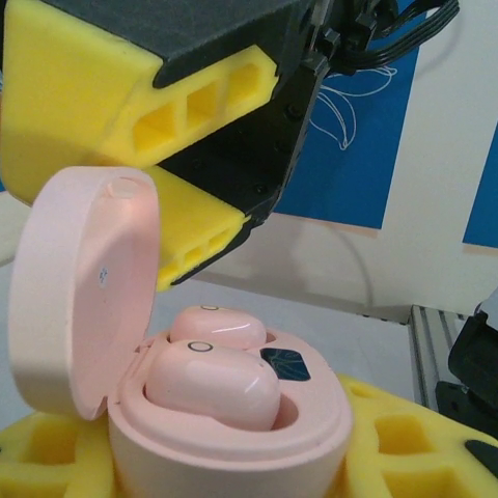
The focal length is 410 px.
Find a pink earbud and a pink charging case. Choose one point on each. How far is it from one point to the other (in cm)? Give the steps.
Pink earbud: at (199, 378), depth ≈ 5.9 cm
Pink charging case: at (165, 461), depth ≈ 5.1 cm
Difference across the image ≈ 0.9 cm
Depth difference = 5.9 - 5.1 = 0.8 cm
Total distance = √(difference across the image² + depth difference²) = √(0.9² + 0.8²) = 1.2 cm
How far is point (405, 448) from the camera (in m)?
0.068
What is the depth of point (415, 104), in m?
0.603
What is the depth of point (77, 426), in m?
0.068
